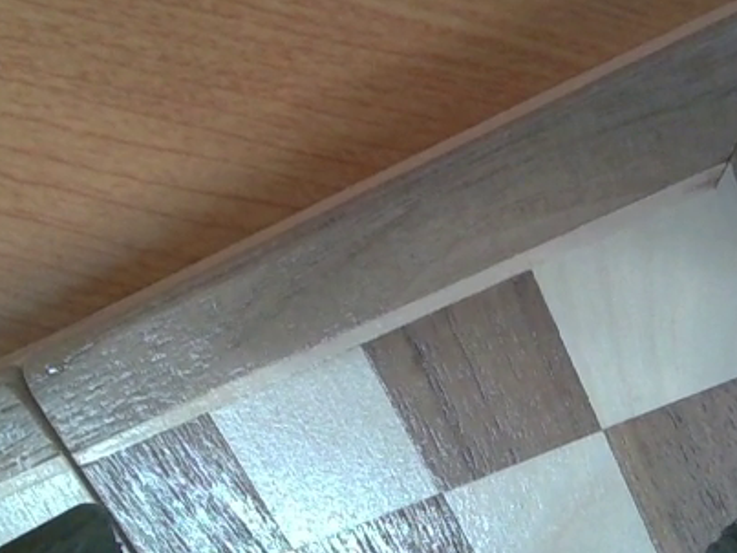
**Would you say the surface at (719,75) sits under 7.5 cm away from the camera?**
nope

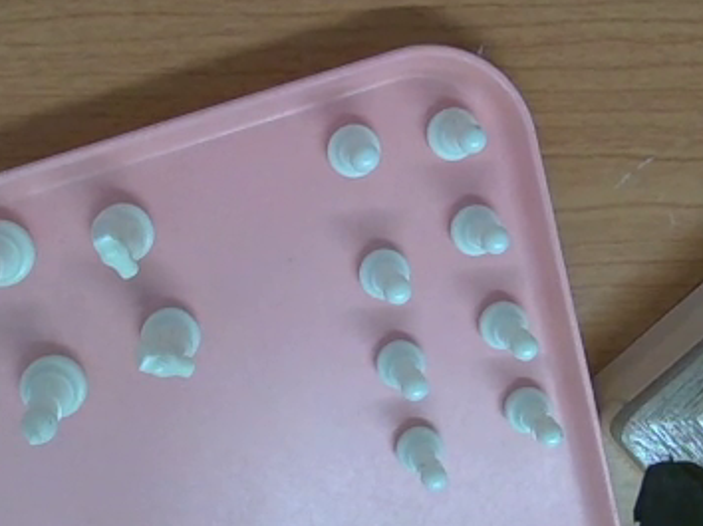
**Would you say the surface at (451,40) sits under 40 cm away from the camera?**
yep

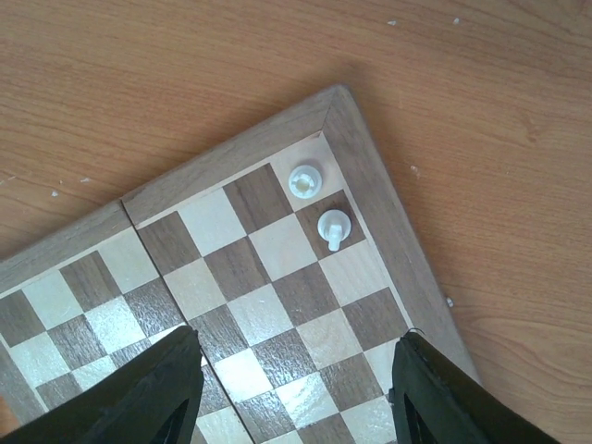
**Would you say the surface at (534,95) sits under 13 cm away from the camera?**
nope

